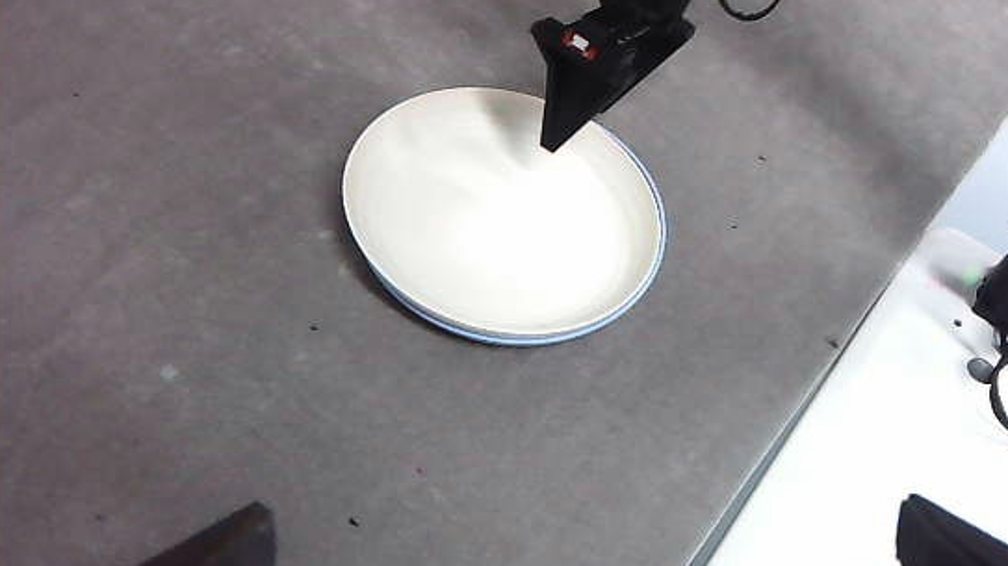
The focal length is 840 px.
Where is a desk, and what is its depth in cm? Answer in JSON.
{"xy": [206, 153], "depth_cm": 55.4}
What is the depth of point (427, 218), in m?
0.547
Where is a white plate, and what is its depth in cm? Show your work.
Pixel: (502, 218)
Edges: (350, 150), (648, 285)
Apparent span = √((648 - 350)² + (285 - 150)²) = 327 px
Real span ≈ 20.7 cm
Distance = focal length × real span / apparent span = 840 × 20.7 / 327 = 53.2 cm
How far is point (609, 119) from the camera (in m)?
0.633
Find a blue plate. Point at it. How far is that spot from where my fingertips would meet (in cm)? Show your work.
Where the fingertips would meet: pixel (596, 522), depth ≈ 12.3 cm
Blue plate: pixel (645, 268), depth ≈ 53.8 cm
Ahead = object depth - fingertip depth = 53.8 - 12.3 = 41.5 cm
Right of the fingertips ≈ 3.5 cm
Down from the fingertips ≈ -6.3 cm
Total distance = √(ahead² + right² + down²) = √(41.5² + 3.5² + (-6.3)²) = 42.1 cm
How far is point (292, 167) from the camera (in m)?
0.560
